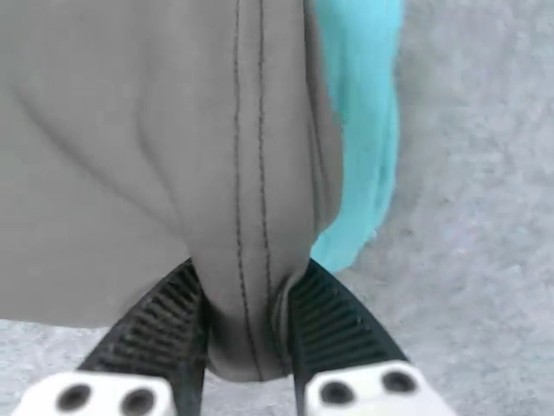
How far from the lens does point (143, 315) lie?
0.310ft

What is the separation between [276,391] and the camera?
0.24 metres

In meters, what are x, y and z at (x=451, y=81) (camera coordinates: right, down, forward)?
(0.093, -0.064, 0.206)

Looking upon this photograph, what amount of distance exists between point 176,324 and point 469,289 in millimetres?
205

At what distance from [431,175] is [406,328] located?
96 millimetres

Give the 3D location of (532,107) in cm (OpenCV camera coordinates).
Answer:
(14.1, -5.2, 21.4)

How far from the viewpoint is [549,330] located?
0.25 metres

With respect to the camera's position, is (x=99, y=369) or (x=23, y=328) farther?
(x=23, y=328)

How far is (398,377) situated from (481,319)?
0.20 m

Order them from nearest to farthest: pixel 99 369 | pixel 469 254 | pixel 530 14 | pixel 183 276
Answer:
1. pixel 99 369
2. pixel 183 276
3. pixel 530 14
4. pixel 469 254

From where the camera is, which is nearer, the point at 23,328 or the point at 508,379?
the point at 23,328

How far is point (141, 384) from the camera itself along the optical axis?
73 mm

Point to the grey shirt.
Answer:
[131, 156]

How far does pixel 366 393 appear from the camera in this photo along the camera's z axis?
74 millimetres

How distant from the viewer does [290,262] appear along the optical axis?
0.11 metres

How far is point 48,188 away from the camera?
0.16 m

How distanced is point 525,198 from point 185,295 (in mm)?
211

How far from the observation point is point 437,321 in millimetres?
244
